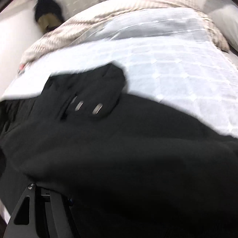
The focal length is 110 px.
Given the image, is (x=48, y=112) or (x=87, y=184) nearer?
(x=87, y=184)

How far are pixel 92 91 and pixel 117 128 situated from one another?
102 millimetres

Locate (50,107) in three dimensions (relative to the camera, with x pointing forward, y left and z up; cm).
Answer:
(22.2, 15.6, 2.8)

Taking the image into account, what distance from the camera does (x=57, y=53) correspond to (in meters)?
0.580

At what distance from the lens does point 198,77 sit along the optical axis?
0.685 ft

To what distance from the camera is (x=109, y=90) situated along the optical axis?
20.9 centimetres

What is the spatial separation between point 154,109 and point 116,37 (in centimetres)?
47.9

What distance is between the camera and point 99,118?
0.575ft

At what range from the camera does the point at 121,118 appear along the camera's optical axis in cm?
16.8

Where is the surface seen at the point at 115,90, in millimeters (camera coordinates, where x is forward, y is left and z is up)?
(209, 7, 54)

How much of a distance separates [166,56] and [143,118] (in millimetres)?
242

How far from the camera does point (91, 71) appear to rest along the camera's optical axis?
0.906ft

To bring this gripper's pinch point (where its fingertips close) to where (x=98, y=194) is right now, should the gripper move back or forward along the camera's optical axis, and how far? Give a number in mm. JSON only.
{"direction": "back", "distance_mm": 36}

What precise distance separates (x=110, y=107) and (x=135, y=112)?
0.138 feet

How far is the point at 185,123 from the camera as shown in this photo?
144mm

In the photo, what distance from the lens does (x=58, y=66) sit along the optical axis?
0.428 meters

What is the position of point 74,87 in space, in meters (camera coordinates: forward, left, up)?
(0.253, 0.109, 0.078)

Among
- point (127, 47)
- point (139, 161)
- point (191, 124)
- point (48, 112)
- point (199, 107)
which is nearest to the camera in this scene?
point (139, 161)

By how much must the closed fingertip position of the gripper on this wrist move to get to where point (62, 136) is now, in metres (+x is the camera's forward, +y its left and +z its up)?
(0.029, 0.092, 0.022)

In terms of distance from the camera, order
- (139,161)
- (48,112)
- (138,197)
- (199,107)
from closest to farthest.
(138,197)
(139,161)
(199,107)
(48,112)

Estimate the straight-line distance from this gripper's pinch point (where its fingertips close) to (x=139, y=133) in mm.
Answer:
43

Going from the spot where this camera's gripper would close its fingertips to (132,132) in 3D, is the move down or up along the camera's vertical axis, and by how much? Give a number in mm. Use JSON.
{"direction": "up", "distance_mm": 29}

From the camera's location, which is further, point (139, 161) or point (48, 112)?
point (48, 112)

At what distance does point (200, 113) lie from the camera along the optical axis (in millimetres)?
162

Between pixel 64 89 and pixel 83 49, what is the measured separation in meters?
0.348

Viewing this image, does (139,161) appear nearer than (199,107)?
Yes

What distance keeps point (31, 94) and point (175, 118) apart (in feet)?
1.688
